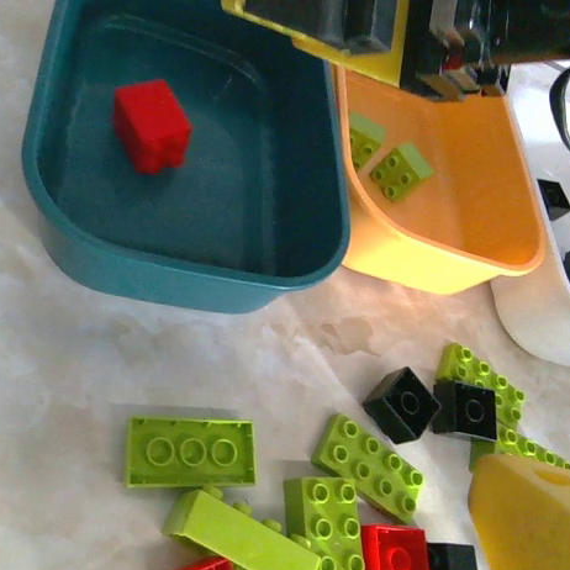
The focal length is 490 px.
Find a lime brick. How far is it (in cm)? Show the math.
Position in the image: (191, 450)
Edges: (126, 452), (254, 452)
Size in the image = 254 − 126 = 128 px
Physical size ≈ 6.3 cm
Depth = focal length × physical size ÷ size in the image = 490 × 6.3 ÷ 128 = 24.1 cm
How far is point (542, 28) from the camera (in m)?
0.151
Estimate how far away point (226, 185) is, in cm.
32.0
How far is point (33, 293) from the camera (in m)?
0.247
